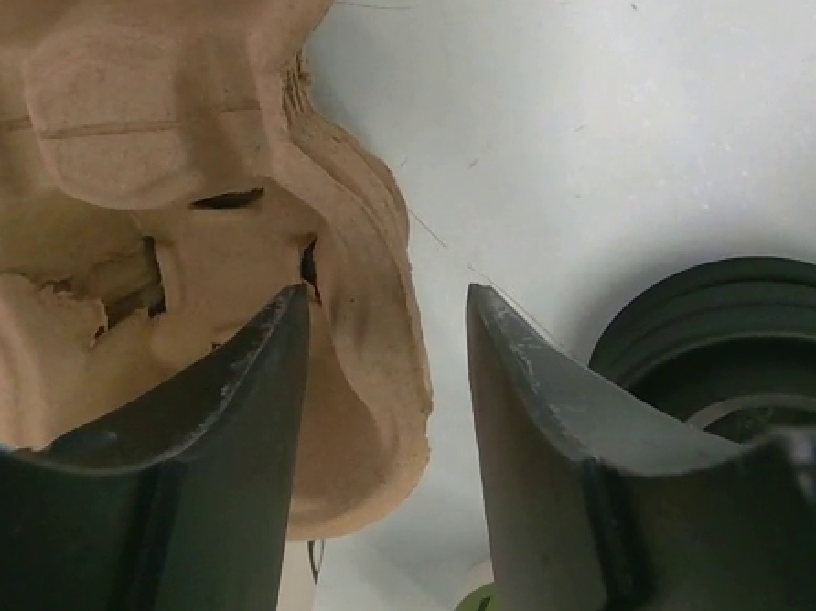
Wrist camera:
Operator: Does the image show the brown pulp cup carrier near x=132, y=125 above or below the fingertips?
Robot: above
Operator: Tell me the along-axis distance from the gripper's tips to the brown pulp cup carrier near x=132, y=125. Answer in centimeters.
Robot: 1.7
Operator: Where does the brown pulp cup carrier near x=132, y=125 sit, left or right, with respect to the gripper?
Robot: left
